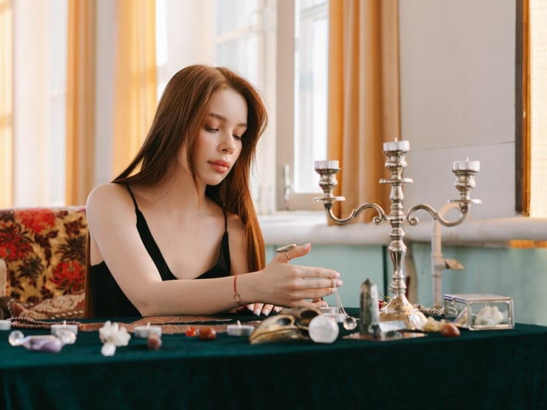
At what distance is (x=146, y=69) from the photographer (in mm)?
4729

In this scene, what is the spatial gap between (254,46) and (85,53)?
1.54 m

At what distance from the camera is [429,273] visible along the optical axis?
293 cm

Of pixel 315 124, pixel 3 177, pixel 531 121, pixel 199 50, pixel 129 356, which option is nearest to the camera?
pixel 129 356

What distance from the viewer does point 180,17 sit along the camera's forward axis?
4.66 meters

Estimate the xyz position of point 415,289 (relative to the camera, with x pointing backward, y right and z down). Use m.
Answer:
(-2.97, 0.52, 0.31)

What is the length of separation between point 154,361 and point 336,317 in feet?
1.62

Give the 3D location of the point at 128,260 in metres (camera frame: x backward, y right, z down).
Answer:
(-1.80, -0.33, 0.13)

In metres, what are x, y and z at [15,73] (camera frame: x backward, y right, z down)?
(-5.96, -1.93, -0.98)

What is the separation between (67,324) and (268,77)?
284 cm

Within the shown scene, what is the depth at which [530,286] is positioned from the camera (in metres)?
2.46

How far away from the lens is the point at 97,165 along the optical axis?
520cm

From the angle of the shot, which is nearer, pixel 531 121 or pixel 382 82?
pixel 531 121

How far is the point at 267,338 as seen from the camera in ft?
4.04

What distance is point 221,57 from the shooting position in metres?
4.48

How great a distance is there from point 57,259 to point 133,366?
2552mm

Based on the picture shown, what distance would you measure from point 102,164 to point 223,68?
3218mm

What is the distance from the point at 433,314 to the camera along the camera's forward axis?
1.74 meters

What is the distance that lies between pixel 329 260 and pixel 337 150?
483 mm

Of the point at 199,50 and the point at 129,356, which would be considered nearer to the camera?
the point at 129,356

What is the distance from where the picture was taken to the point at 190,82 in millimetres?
1940

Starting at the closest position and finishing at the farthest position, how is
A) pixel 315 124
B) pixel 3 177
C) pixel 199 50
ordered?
pixel 315 124 → pixel 199 50 → pixel 3 177

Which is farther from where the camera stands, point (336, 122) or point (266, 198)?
point (266, 198)
